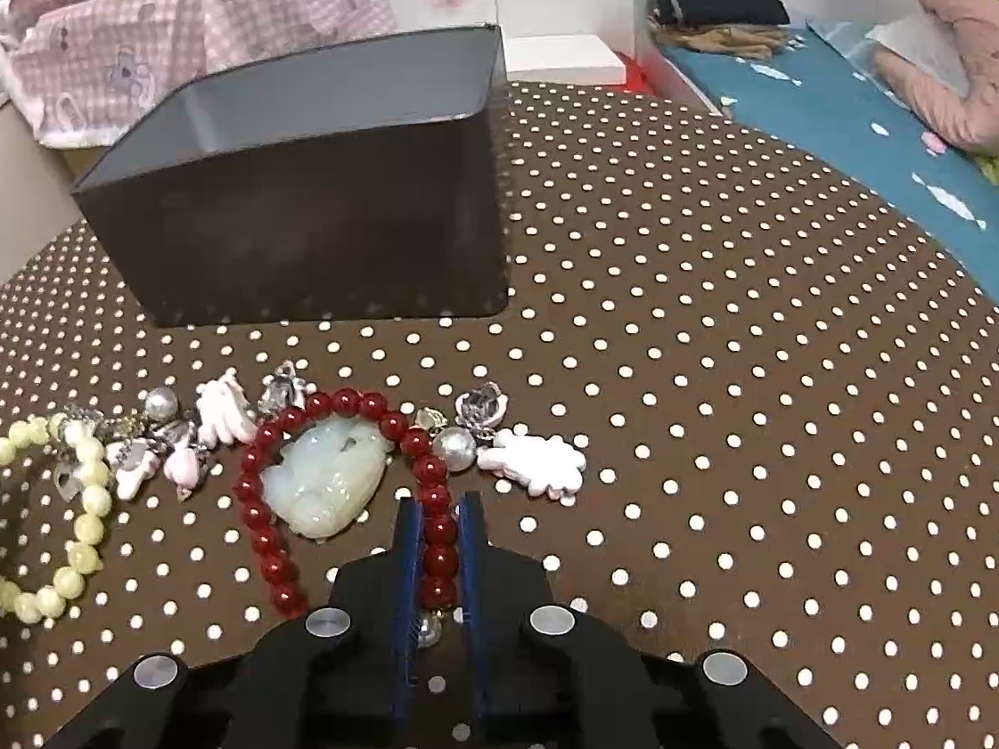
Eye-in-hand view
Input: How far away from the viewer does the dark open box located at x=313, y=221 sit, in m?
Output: 0.153
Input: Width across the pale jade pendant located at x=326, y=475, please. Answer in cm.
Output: 3.5
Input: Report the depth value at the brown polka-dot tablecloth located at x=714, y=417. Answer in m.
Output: 0.138
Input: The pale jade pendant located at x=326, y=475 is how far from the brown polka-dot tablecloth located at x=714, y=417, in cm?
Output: 10.5
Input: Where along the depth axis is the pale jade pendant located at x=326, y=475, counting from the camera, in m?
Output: 0.137
